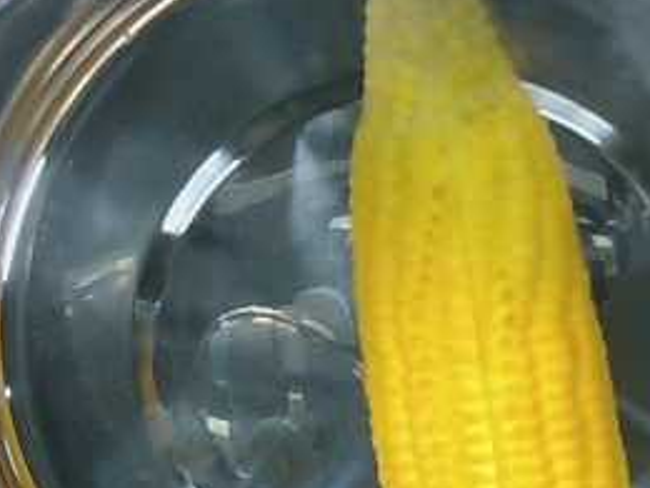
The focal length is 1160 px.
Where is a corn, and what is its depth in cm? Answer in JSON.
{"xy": [503, 471], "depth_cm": 20.3}
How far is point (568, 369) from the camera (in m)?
0.20
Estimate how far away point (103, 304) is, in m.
0.26
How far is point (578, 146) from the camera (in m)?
0.24
